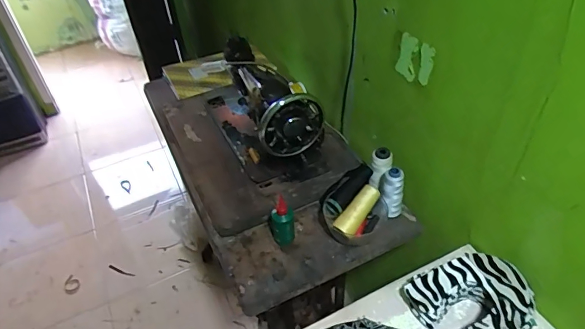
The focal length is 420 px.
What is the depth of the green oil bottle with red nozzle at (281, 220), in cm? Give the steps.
Opposite edges: (279, 194), (285, 246)
True size ≈ 10.2 cm
Apparent size = sqrt((285 - 279)^2 + (246 - 194)^2) = 52 px
Depth = focal length * true size / apparent size = 420 * 10.2 / 52 = 82.4 cm
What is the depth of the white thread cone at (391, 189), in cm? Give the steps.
Opposite edges: (393, 167), (389, 218)
True size ≈ 10.2 cm
Apparent size = sqrt((393 - 389)^2 + (218 - 167)^2) = 51 px
Depth = focal length * true size / apparent size = 420 * 10.2 / 51 = 84.0 cm
